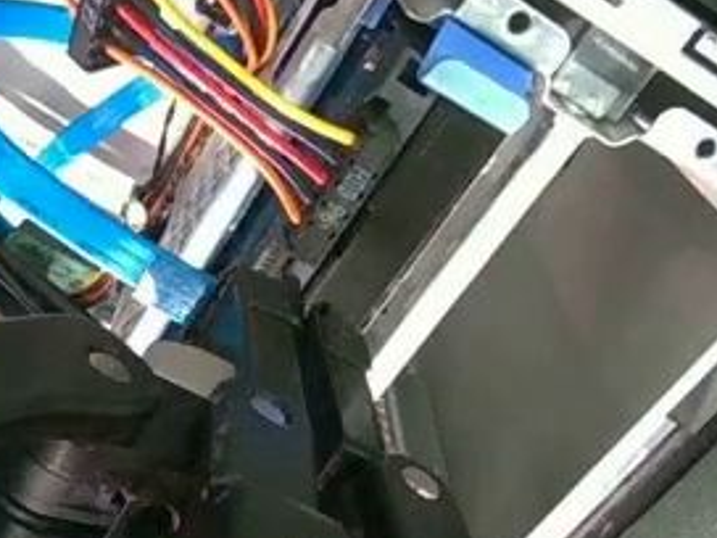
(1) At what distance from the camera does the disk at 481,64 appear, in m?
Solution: around 0.165m
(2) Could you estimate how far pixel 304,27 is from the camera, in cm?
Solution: around 21.3cm
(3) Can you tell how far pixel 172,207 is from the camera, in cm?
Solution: around 25.6cm
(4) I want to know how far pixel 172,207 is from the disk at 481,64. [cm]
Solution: around 11.2cm
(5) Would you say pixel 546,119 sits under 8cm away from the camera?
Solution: no
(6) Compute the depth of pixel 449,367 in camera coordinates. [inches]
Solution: around 12.7in
